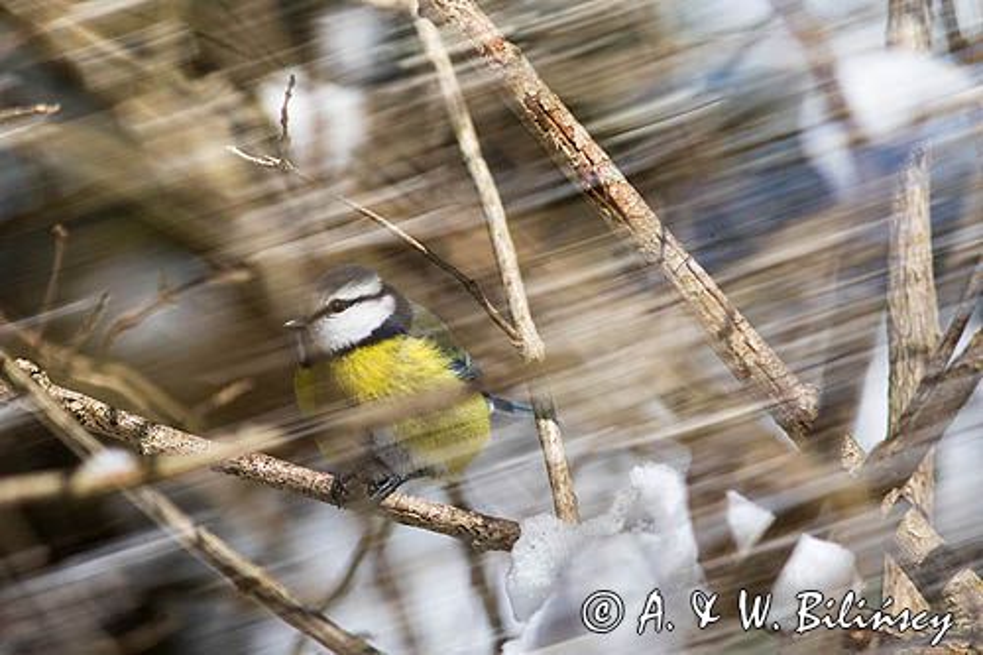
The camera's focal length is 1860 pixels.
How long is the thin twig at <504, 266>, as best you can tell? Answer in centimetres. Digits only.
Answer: 14.5
